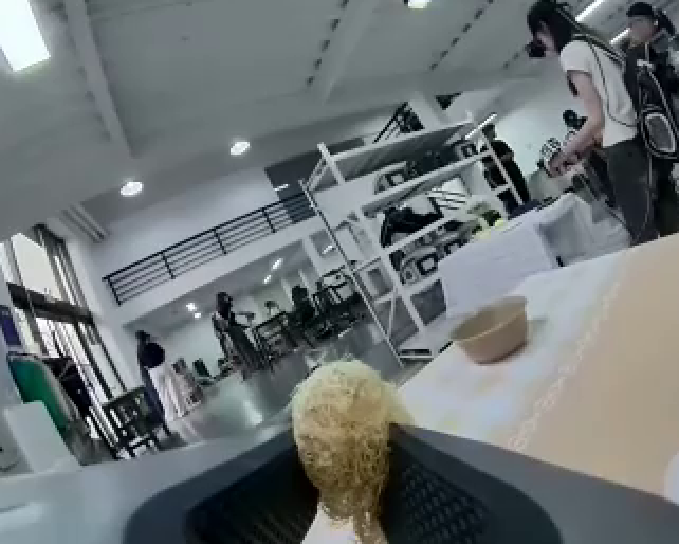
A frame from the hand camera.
- Is the spot at pixel column 457, row 34 in excess of 6 m from the lens? Write 1 for yes and 0 for no.
- 0
- Which would the camera see as farther away: the spot at pixel column 411, row 259 or the spot at pixel column 405, row 47?
- The spot at pixel column 405, row 47
- Tell me whether the spot at pixel column 280, row 255 is closer to the camera than the spot at pixel column 438, row 142. Write 1 for yes and 0 for no.
- 0
- Could you check which is nearer to the camera, the spot at pixel column 515, row 195 or the spot at pixel column 62, row 161?
- The spot at pixel column 62, row 161
- Find the distance between the spot at pixel column 280, row 255 and the spot at pixel column 405, row 47. Answer in meters.
- Approximately 3.88 m
- how far is it the spot at pixel column 457, row 34 to the spot at pixel column 438, row 142
Answer in meters.
- Approximately 1.53 m
- Please give distance of the spot at pixel column 62, row 161 from the spot at pixel column 515, row 195. Answer in meters.
- Approximately 4.27 m
